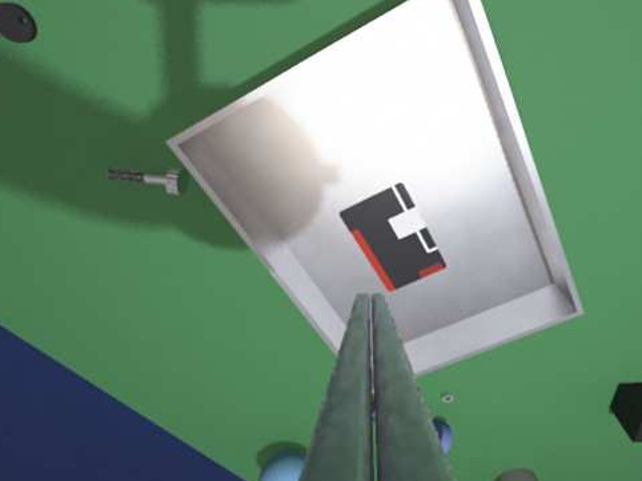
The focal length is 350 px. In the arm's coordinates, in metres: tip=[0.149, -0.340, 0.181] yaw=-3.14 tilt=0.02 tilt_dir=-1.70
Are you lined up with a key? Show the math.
Key: pixel (1, 27)
Spot straight below the gripper: (366, 172)
Gap right in the image ≈ -0.211 m
Gap up in the image ≈ 0.096 m
Image right, in the arm's axes = (cos(yaw), sin(yaw)) = (cos(-3.14), sin(-3.14)) = (-1.000, -0.002)
Image up, in the arm's axes = (-sin(yaw), cos(yaw)) = (0.002, -1.000)
Move = gap right × image right + gap up × image up = -0.211 × (-1.000, -0.002) + 0.096 × (0.002, -1.000) = (0.211, -0.096) m
Goal = tip + move = (0.149, -0.340) + (0.211, -0.096) = (0.360, -0.436) m
Length of the move = √(0.211² + (-0.096)²) = 0.232 m
Lined up (within 0.02 m)? 0.232 ≥ 0.02, so no
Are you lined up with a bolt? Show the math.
Bolt: pixel (172, 180)
Spot straight below the gripper: (366, 172)
Gap right in the image ≈ -0.129 m
Gap up in the image ≈ 0.004 m
Image right, in the arm's axes = (cos(yaw), sin(yaw)) = (cos(-3.14), sin(-3.14)) = (-1.000, -0.002)
Image up, in the arm's axes = (-sin(yaw), cos(yaw)) = (0.002, -1.000)
Move = gap right × image right + gap up × image up = -0.129 × (-1.000, -0.002) + 0.004 × (0.002, -1.000) = (0.129, -0.004) m
Goal = tip + move = (0.149, -0.340) + (0.129, -0.004) = (0.278, -0.344) m
Length of the move = √(0.129² + (-0.004)²) = 0.129 m
Lined up (within 0.02 m)? 0.129 ≥ 0.02, so no
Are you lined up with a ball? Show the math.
Ball: pixel (280, 480)
Spot straight below the gripper: (366, 172)
Gap right in the image ≈ -0.093 m
Gap up in the image ≈ -0.304 m
Image right, in the arm's axes = (cos(yaw), sin(yaw)) = (cos(-3.14), sin(-3.14)) = (-1.000, -0.002)
Image up, in the arm's axes = (-sin(yaw), cos(yaw)) = (0.002, -1.000)
Move = gap right × image right + gap up × image up = -0.093 × (-1.000, -0.002) + (-0.304) × (0.002, -1.000) = (0.092, 0.304) m
Goal = tip + move = (0.149, -0.340) + (0.092, 0.304) = (0.241, -0.036) m
Length of the move = √(0.092² + 0.304²) = 0.318 m
Lined up (within 0.02 m)? 0.318 ≥ 0.02, so no
